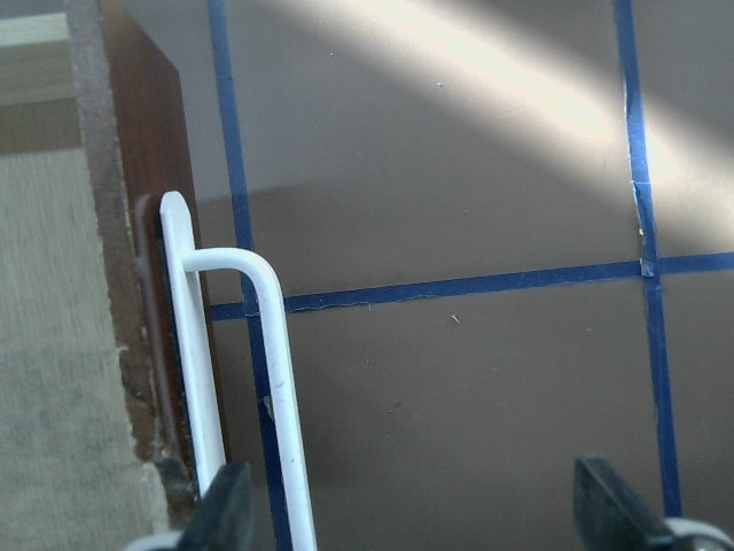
**Question:** What distance is the spot at pixel 572,397 from the camera at?
**Answer:** about 0.321 metres

**Question:** What's the as-the-crow-flies distance from the spot at pixel 485,247 to the spot at pixel 48,442?
**Answer:** about 0.242 metres

**Question:** Checking: how far is the handle near 280,379 from my camera right now?
**Answer:** about 0.187 metres

